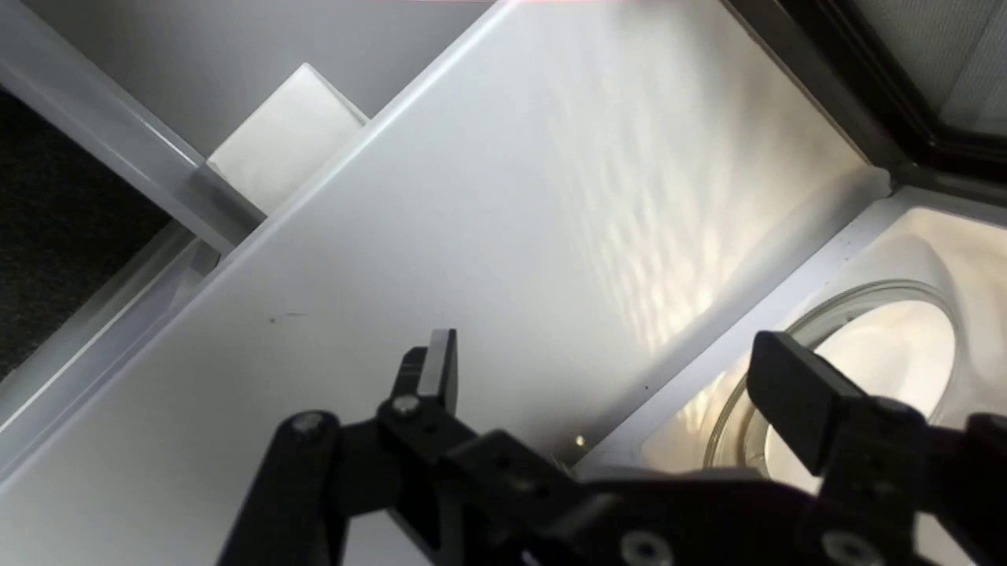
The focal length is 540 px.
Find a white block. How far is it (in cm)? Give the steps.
Pixel: (305, 123)
Edges: (238, 190), (337, 91)
Size in the image = √((337 − 238)² + (190 − 91)²) = 140 px
Physical size ≈ 11.1 cm
Depth = focal length × physical size / size in the image = 540 × 11.1 / 140 = 42.8 cm
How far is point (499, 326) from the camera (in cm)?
38.1
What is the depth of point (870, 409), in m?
0.11
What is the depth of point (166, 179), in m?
0.40
